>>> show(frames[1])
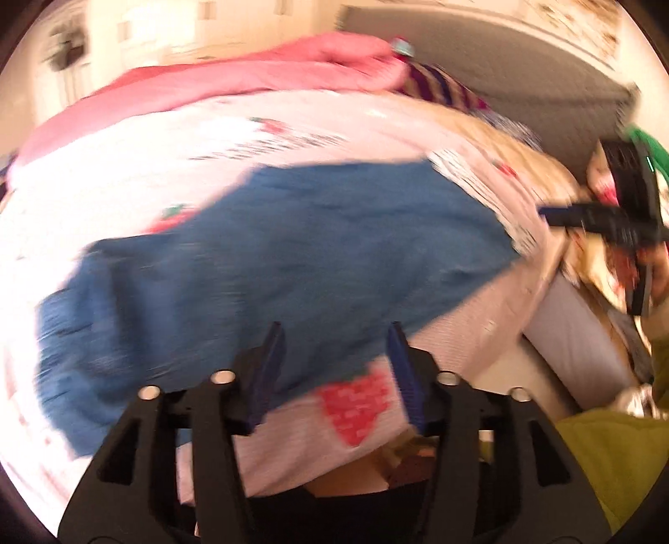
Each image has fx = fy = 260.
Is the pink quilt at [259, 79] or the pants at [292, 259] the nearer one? The pants
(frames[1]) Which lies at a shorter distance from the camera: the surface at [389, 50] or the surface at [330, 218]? The surface at [330, 218]
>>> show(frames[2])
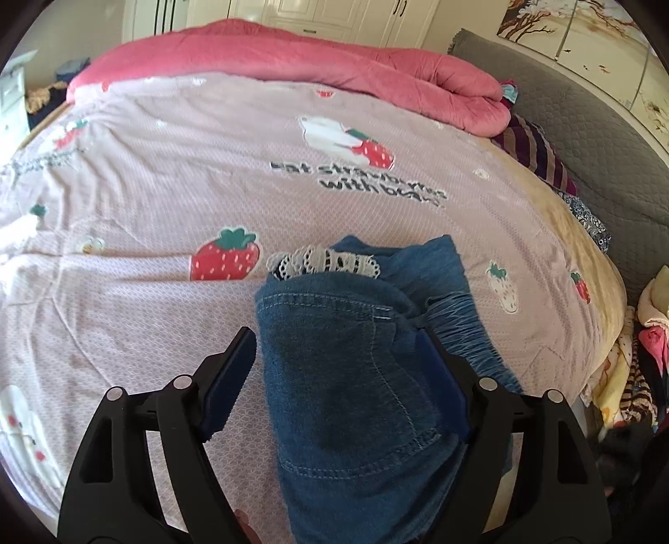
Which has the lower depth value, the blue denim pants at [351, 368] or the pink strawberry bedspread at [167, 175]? The blue denim pants
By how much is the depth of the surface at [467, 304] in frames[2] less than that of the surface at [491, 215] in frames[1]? 11.5cm
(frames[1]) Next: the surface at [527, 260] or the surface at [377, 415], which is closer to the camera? The surface at [377, 415]
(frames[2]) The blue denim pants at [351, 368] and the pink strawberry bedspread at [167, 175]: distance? 27.9cm
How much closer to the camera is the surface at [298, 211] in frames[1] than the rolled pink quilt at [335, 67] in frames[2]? 28.7cm
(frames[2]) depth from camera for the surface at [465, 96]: 78.8cm
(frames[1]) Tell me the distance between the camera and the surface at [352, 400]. 15.4cm
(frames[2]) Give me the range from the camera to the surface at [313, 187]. 27.9cm
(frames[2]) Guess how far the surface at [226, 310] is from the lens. 17.6cm
